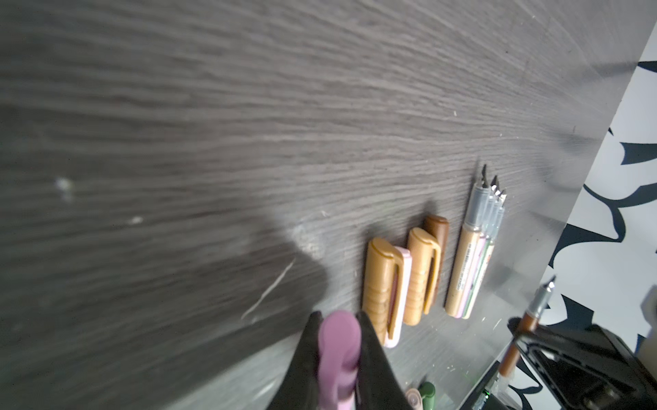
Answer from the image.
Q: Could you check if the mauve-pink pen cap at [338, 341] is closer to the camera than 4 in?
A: Yes.
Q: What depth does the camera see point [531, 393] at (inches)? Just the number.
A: 25.7
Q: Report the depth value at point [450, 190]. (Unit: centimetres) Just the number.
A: 13.9
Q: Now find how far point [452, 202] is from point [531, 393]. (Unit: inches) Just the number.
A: 34.4
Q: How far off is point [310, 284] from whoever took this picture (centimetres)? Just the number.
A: 9.3
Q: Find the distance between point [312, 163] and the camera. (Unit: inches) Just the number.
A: 3.0
